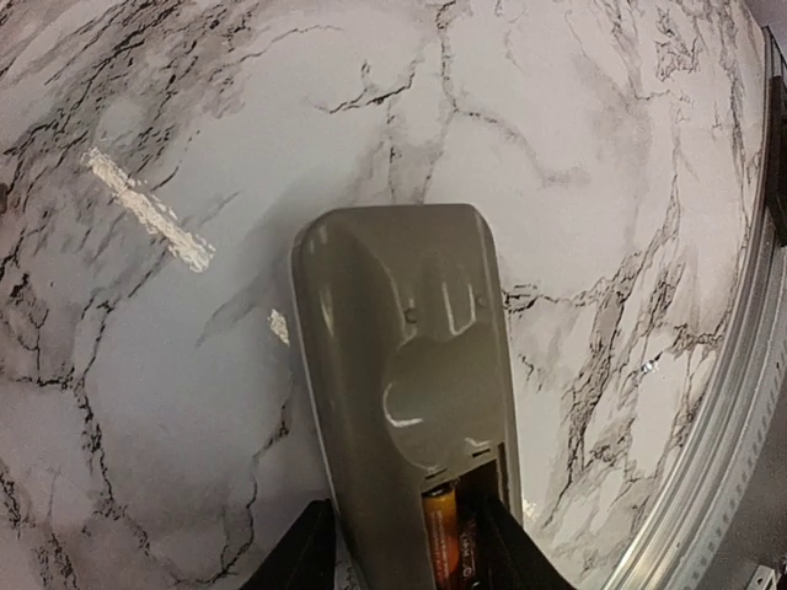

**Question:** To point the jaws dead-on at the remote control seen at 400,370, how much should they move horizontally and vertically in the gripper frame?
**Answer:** Left: 0.001 metres and up: 0.043 metres

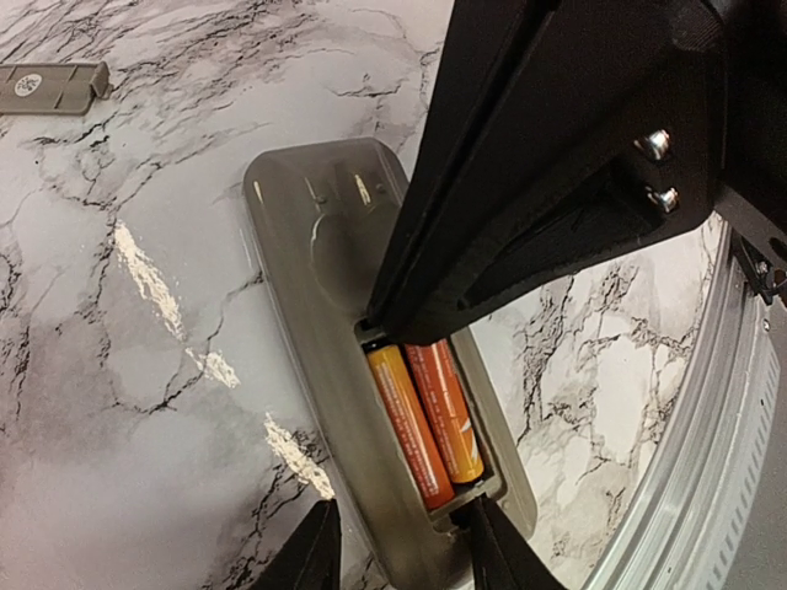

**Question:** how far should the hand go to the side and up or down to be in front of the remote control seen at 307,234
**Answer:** Left: 0.024 metres and up: 0.061 metres

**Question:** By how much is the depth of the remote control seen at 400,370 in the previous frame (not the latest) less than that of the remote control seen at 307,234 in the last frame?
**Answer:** 0.022 metres

